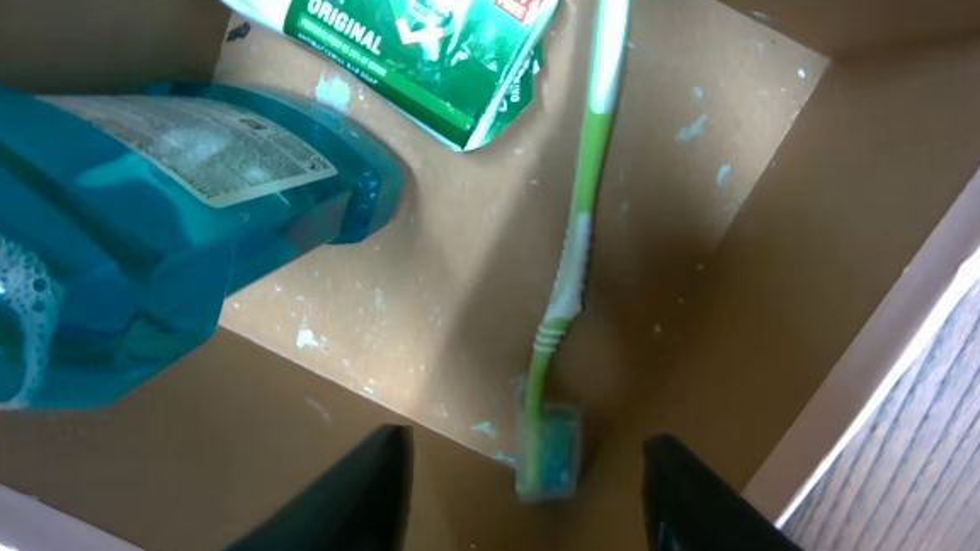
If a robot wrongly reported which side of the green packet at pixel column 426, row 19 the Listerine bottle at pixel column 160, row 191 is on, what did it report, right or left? Right.
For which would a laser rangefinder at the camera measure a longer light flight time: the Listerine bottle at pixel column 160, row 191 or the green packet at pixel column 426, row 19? The green packet.
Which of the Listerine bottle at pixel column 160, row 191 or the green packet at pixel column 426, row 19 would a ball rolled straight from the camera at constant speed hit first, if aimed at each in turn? The Listerine bottle.
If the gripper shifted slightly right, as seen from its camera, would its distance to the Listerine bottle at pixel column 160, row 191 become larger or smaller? Larger.
